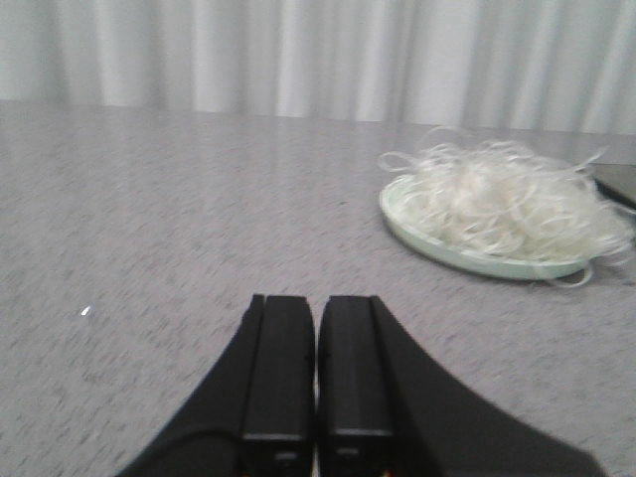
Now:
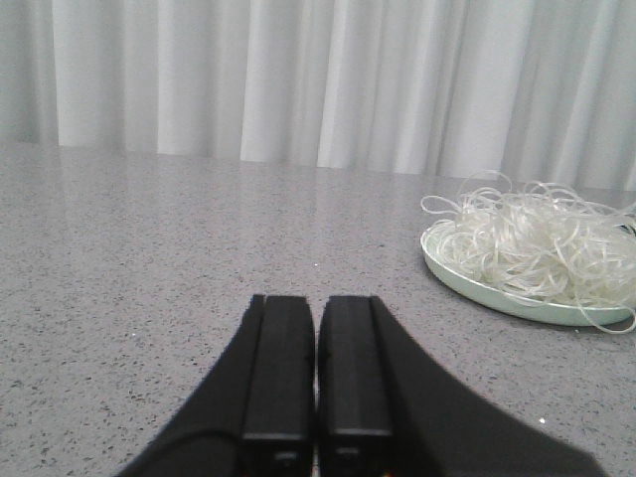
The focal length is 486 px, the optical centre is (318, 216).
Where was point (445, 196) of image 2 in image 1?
[406, 148]
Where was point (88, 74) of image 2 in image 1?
[22, 18]
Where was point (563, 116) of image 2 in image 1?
[524, 61]
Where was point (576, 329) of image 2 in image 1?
[530, 283]
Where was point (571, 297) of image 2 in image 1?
[527, 253]
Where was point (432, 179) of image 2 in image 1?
[395, 126]
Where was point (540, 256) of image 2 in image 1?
[496, 216]
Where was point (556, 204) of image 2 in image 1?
[511, 161]
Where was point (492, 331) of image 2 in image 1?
[450, 289]
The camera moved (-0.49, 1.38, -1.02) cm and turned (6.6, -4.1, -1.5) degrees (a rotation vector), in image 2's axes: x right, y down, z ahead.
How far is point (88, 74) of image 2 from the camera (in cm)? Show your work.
In image 1: (22, 18)
Lens distortion: small
Without the rotation = (22, 18) rotated by (-6.6, 4.1, 1.5) degrees = (82, 80)
Disparity in x = 82 - 88 = -6 px, too small to triangulate
Depth ~ 76.3 cm
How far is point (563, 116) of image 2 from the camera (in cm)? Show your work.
In image 1: (524, 61)
Lens distortion: small
Without the rotation = (524, 61) rotated by (-6.6, 4.1, 1.5) degrees = (563, 123)
Disparity in y = 123 - 116 = 7 px, too small to triangulate
Depth ~ 80.3 cm
